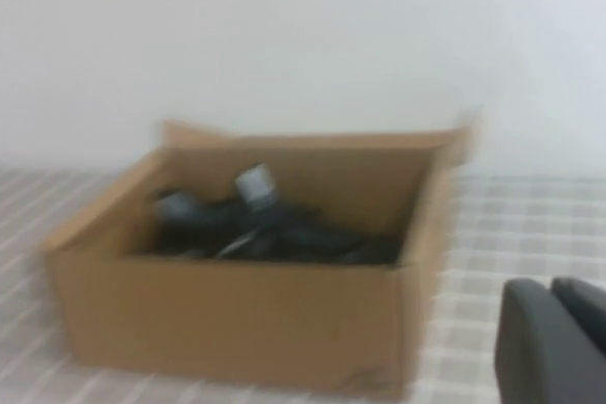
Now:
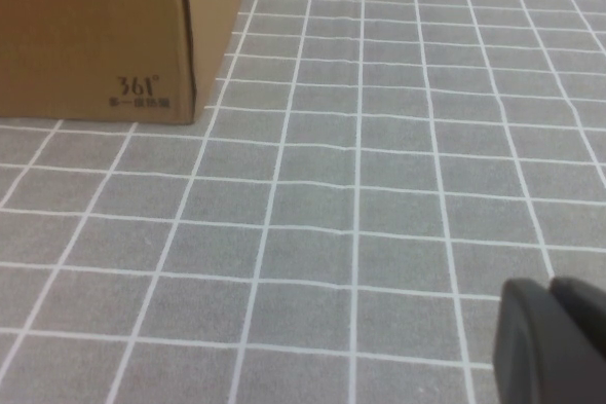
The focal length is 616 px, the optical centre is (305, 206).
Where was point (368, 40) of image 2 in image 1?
hidden
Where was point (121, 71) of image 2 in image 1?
[353, 362]
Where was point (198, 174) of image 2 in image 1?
out of view
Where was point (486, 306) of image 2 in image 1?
out of view
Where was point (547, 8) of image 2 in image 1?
out of view
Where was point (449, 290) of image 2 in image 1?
out of view
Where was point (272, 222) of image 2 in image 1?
out of view
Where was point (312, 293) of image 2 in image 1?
out of view
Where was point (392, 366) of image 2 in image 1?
out of view
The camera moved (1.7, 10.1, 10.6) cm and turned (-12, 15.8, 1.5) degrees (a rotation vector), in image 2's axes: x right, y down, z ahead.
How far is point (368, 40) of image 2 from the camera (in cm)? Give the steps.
Same point in image 1: hidden, so can't triangulate
Depth: about 50.7 cm
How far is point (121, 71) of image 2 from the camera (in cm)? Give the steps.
Same point in image 1: (353, 362)
Lens distortion: small
Without the rotation = (353, 362) rotated by (12, -15.8, -1.5) degrees = (184, 231)
Disparity in y = 231 - 71 = 160 px
Pixels from centre = 231 - 206 = 25 px
Depth = (focal length * move down - pixels from centre * move ahead) / disparity = (616 * 10.1 - 25 * 10.6) / 160 = (6221.6 - 265) / 160 = 5956.6 / 160 = 37.2 cm
